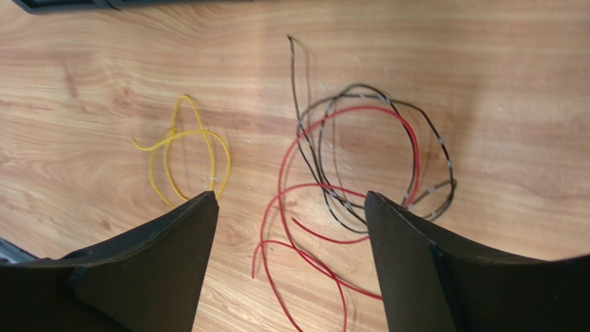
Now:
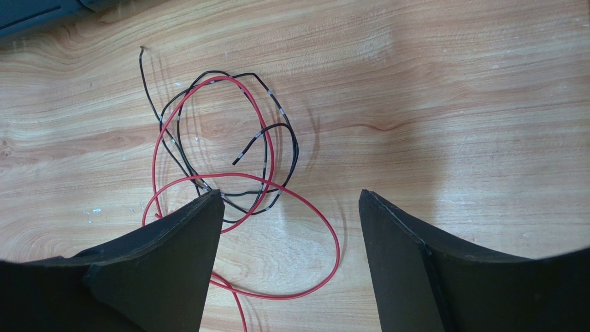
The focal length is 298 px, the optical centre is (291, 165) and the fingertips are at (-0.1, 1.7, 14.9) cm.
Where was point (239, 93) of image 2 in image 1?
[391, 117]
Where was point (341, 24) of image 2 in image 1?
[537, 75]
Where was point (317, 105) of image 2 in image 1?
[477, 151]
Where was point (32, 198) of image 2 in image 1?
[149, 150]
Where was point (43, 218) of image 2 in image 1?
[159, 169]
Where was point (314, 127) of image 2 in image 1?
[464, 172]
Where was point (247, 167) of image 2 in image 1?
[380, 186]
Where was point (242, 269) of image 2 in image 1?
[350, 267]
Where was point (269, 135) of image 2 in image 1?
[416, 169]
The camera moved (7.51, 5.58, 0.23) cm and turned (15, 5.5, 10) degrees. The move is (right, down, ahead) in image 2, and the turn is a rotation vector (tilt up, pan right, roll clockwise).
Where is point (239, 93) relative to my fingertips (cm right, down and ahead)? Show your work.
Same point in image 1: (391, 117)
Lens distortion: small
Without the rotation = (391, 117) rotated by (-15, -5.5, -10) degrees = (356, 182)
Shift in x = 356 - 239 = 117 px
Pixels from centre = 356 - 291 = 65 px
Depth = (focal length × move right - pixels from centre × move ahead) / shift = (298 × 7.51 - 65 × 0.23) / 117 = (2237.98 - 14.95) / 117 = 2223.03 / 117 = 19.0 cm
Right of the camera = (x - centre x) × depth / focal length = (239 - 291) × 19.0 / 298 = -3.3 cm
Down from the camera = (y - centre y) × depth / focal length = (93 - 165) × 19.0 / 298 = -4.6 cm
From the fingertips = (right, down, depth) - fingertips = (-3.3, -4.6, 19.0) - (-0.1, 1.7, 14.9) = (-3.2, -6.3, 4.1) cm
Would closing now pinch that exact spot? no
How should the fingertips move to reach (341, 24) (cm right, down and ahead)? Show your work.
Same point in image 1: (537, 75)
Lens distortion: small
Without the rotation = (537, 75) rotated by (-15, -5.5, -10) degrees = (470, 125)
Shift in x = 470 - 341 = 129 px
Pixels from centre = 470 - 291 = 179 px
Depth = (focal length × move right - pixels from centre × move ahead) / shift = (298 × 7.51 - 179 × 0.23) / 129 = (2237.98 - 41.17) / 129 = 2196.81 / 129 = 17.0 cm
Right of the camera = (x - centre x) × depth / focal length = (341 - 291) × 17.0 / 298 = 2.9 cm
Down from the camera = (y - centre y) × depth / focal length = (24 - 165) × 17.0 / 298 = -8.0 cm
From the fingertips = (right, down, depth) - fingertips = (2.9, -8.0, 17.0) - (-0.1, 1.7, 14.9) = (3.0, -9.7, 2.1) cm
Would closing now pinch that exact spot? no
